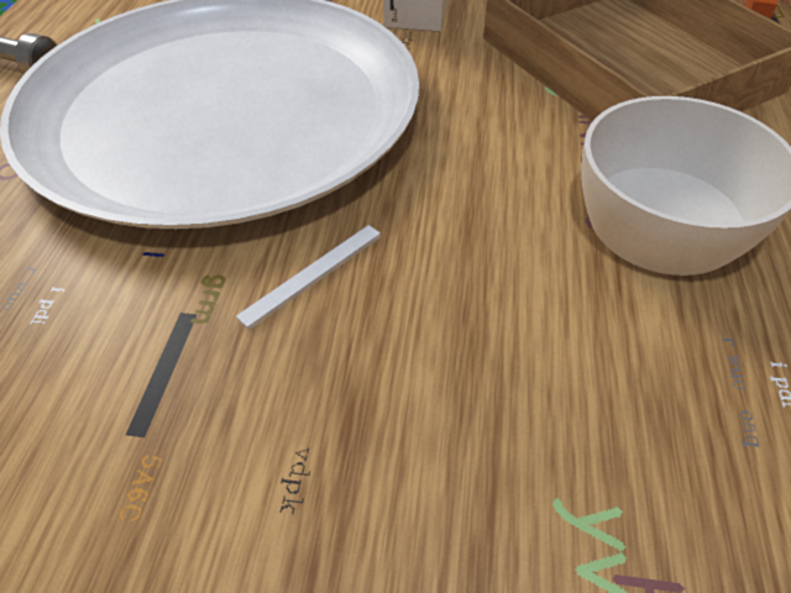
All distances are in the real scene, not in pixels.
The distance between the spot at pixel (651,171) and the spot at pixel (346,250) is 19.6 cm.
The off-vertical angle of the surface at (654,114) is 7°.
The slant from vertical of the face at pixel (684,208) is 90°.
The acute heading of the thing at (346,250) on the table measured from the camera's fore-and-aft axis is 45°.
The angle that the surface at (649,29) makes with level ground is 0°.
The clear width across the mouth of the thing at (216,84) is 26.2 cm.
